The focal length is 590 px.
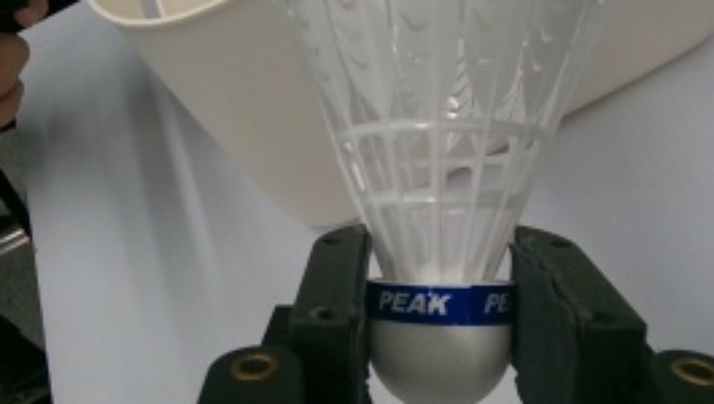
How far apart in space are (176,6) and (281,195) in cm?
11.4

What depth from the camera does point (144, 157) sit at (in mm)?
354

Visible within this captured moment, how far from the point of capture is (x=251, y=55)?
0.603ft

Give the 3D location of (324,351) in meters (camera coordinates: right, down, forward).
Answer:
(-0.004, 0.017, 0.068)

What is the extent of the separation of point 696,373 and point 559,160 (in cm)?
22.1

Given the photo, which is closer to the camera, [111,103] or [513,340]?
[513,340]

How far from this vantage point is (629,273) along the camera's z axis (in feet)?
0.79

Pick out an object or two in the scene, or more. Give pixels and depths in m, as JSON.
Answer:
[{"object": "shuttlecock", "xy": [445, 109], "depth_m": 0.070}]

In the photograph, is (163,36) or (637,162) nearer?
(163,36)

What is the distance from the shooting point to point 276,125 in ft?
0.70

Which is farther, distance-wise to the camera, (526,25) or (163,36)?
(163,36)

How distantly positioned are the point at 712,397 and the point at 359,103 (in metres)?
0.05

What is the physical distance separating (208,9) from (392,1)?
0.369 feet

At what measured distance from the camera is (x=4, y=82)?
308 mm

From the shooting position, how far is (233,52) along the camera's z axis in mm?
180

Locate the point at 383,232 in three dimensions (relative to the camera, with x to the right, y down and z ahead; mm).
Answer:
(4, 4, 80)

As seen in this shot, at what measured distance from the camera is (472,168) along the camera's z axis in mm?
72

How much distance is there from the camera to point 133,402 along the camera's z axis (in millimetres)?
276
